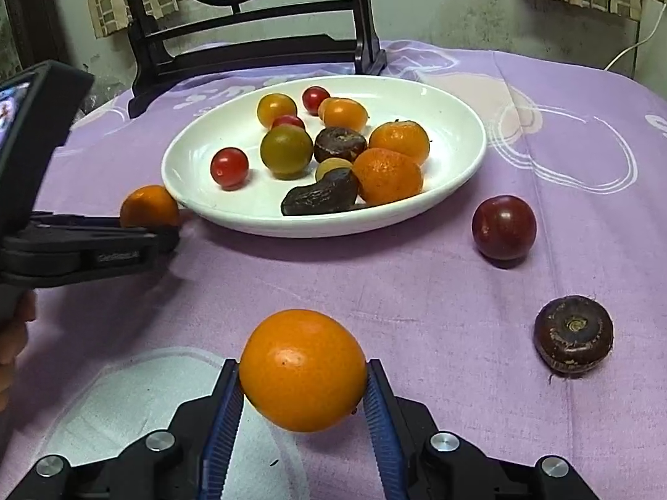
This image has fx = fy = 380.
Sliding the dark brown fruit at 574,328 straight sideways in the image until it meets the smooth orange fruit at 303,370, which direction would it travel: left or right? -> left
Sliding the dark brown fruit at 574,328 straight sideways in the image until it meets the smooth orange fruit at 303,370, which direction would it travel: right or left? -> left
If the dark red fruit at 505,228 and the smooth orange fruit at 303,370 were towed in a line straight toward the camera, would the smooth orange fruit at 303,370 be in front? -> yes
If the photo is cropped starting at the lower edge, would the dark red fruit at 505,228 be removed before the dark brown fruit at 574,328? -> no
